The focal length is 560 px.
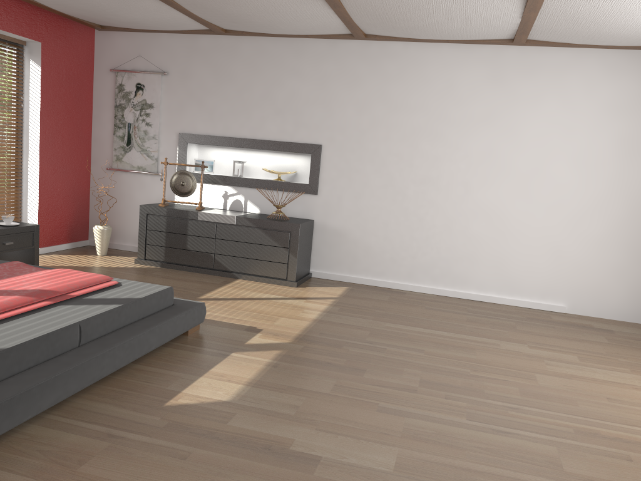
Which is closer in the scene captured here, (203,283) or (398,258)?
(203,283)

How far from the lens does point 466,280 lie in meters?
5.43

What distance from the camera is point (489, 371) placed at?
11.4 feet

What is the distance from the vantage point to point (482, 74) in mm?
5179

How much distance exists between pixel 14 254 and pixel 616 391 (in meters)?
4.87

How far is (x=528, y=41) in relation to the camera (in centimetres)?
477

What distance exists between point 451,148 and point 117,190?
3.70m

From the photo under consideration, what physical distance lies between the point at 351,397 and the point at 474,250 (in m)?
2.91

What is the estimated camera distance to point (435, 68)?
528cm

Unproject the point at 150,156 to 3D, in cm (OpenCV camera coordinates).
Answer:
(-187, -92, 612)

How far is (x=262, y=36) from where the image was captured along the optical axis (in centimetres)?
544

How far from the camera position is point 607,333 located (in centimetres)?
463

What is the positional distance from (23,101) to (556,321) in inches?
216

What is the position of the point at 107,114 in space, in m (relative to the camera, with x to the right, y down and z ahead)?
(-2.39, -1.41, 6.22)

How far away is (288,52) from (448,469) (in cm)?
447

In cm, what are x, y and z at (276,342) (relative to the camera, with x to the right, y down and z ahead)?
(-29, 67, 366)

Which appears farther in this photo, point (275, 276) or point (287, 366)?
point (275, 276)

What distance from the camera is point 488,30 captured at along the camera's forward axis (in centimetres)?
441

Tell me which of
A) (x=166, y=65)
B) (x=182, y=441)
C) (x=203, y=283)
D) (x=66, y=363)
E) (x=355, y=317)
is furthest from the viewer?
(x=166, y=65)

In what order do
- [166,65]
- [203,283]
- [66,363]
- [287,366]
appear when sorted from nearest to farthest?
[66,363], [287,366], [203,283], [166,65]

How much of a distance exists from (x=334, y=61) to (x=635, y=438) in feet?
13.6

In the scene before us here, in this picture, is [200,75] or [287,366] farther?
[200,75]

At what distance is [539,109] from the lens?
509 cm
